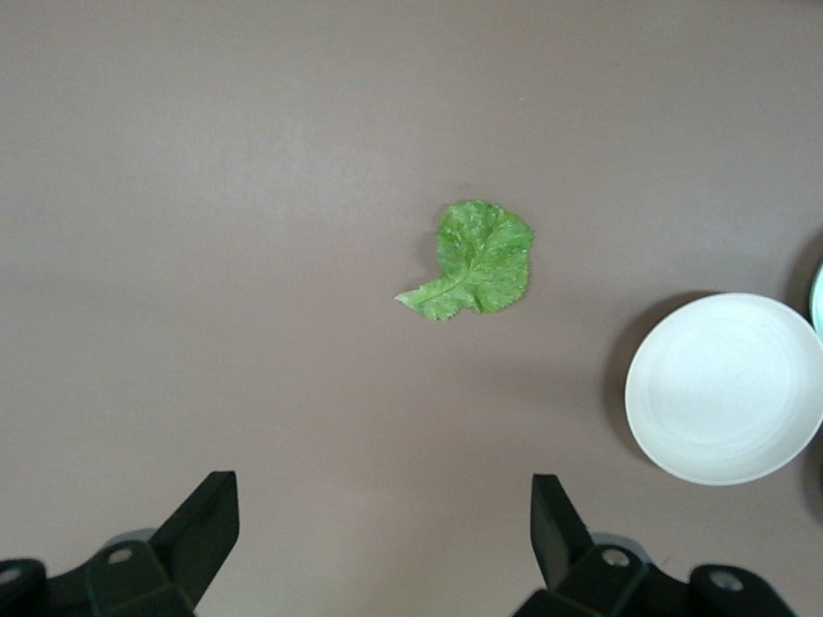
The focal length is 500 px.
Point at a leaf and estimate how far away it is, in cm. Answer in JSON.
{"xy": [484, 241], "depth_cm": 56.8}
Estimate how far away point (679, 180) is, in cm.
55.5
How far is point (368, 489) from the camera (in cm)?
63.7
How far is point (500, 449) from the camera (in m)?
0.62
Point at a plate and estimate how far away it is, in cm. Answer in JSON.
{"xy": [724, 382], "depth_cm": 58.0}
